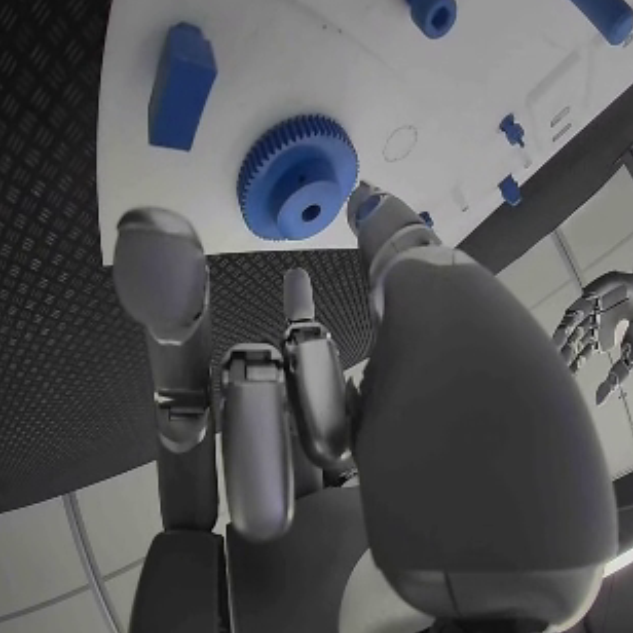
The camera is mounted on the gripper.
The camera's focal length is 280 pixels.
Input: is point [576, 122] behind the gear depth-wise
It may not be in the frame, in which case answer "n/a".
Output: yes
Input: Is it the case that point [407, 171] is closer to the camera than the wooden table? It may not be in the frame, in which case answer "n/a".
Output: n/a
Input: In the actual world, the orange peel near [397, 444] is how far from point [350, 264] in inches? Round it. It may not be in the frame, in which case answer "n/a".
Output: n/a
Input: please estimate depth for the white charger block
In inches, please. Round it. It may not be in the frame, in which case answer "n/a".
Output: n/a
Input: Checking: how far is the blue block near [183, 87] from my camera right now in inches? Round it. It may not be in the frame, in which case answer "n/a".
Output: 2
